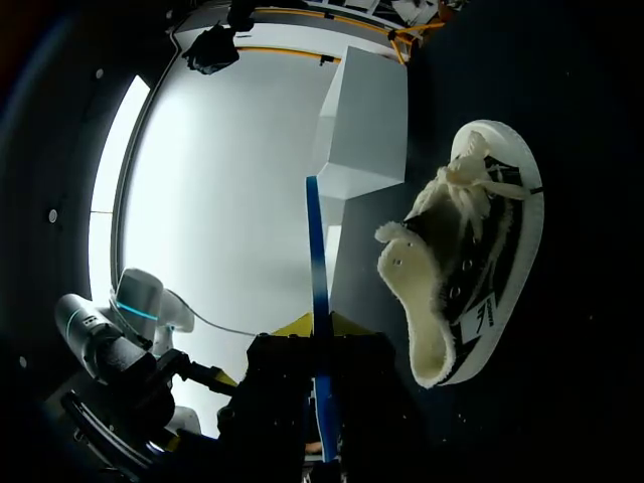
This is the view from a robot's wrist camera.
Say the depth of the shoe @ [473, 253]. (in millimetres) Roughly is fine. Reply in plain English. By my estimate, the shoe @ [473, 253] is 109 mm from the camera.
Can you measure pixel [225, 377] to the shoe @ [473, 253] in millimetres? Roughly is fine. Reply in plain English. The straight-line distance between pixel [225, 377] and the shoe @ [473, 253] is 255 mm.
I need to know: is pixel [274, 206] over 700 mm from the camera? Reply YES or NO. YES
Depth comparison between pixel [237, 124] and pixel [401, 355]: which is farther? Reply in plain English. Of the two, pixel [237, 124] and pixel [401, 355], the farther is pixel [237, 124].
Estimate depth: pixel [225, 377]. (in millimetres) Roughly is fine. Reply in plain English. From the lens, pixel [225, 377] is about 178 mm away.
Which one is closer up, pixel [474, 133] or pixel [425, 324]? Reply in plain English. Of pixel [474, 133] and pixel [425, 324], nearest the camera position is pixel [474, 133].
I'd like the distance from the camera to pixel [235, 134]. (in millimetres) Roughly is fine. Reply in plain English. By my estimate, pixel [235, 134] is 1413 mm from the camera.
